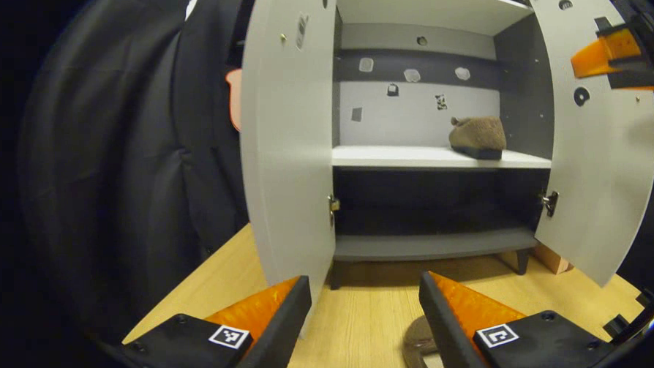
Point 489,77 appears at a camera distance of 48.9 centimeters.
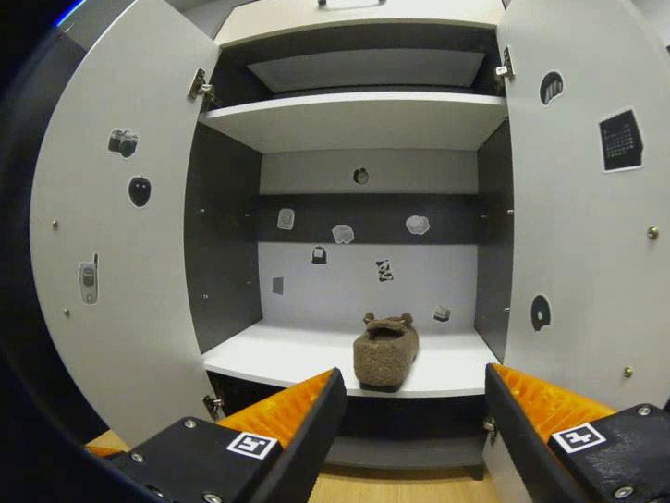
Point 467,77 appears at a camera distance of 50.5 centimeters.
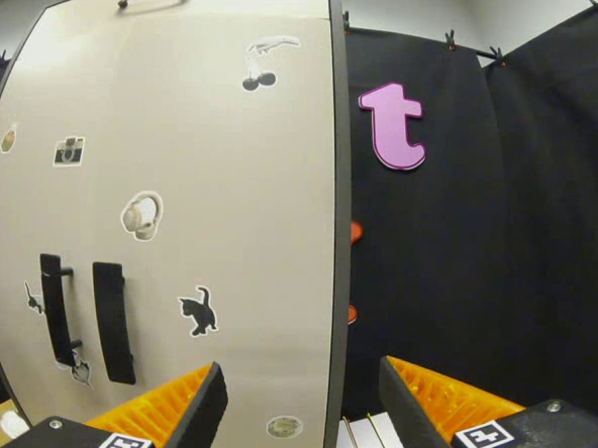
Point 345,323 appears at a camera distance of 34.4 centimeters.
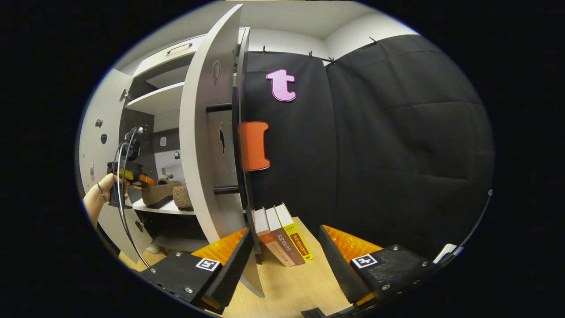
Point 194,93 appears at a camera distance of 9.2 centimeters.
